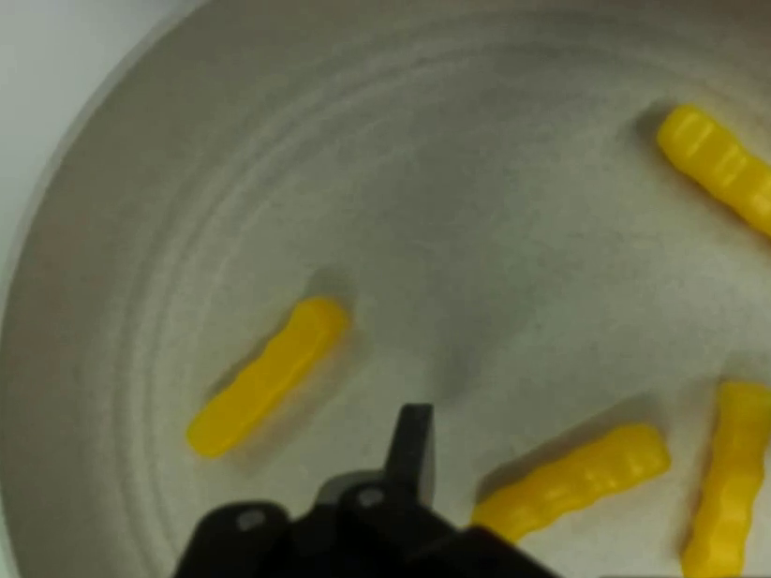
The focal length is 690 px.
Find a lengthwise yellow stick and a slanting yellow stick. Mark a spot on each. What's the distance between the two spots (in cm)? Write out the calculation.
Lengthwise yellow stick: pixel (730, 479), depth ≈ 17.1 cm
Slanting yellow stick: pixel (573, 479), depth ≈ 17.4 cm
Difference in the image plane ≈ 3.8 cm
Depth difference = 17.4 − 17.1 = 0.3 cm
Straight-line distance = √(difference in the image plane² + depth difference²) = √(3.8² + 0.3²) = 3.8 cm
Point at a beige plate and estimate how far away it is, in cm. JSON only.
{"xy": [489, 235], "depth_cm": 17.3}
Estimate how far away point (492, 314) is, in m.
0.177
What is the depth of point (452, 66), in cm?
16.4
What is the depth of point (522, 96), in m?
0.165
